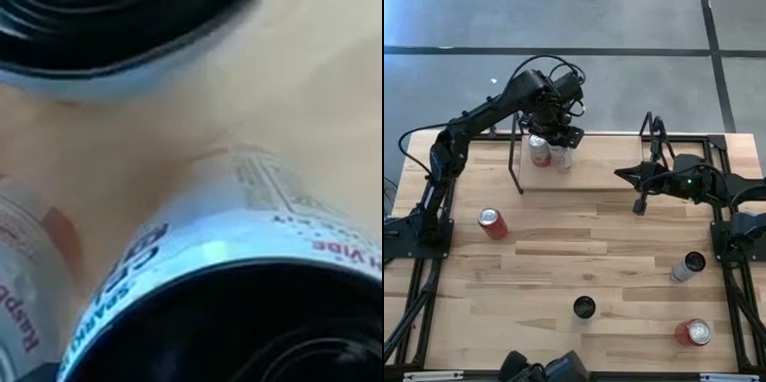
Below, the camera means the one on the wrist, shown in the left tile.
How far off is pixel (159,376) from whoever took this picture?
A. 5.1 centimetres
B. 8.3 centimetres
B
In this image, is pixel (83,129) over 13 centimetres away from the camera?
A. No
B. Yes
B
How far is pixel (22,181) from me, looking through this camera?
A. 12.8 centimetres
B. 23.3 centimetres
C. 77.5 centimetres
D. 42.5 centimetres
B
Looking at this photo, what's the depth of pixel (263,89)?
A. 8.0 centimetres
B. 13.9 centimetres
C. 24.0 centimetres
C
